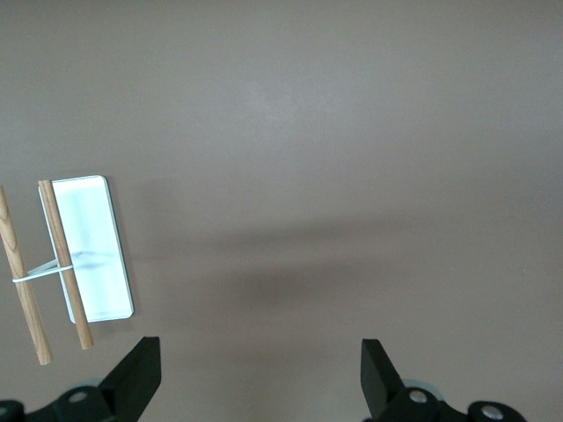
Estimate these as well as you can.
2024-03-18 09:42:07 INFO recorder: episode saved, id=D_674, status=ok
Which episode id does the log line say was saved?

The saved episode id is D_674.

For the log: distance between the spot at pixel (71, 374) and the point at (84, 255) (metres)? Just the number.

0.23

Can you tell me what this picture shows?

Two black gripper fingers reach in from the bottom edge above a plain grey-brown surface, with a pale rounded rectangular object and two wooden sticks joined by a light-coloured band at the left.

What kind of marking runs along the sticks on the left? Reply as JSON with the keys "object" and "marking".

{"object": "sticks", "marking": "wood grain"}

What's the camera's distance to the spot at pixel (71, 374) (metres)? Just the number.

0.60

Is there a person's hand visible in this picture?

No, there is no hand in view.

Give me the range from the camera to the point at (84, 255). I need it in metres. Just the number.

0.56

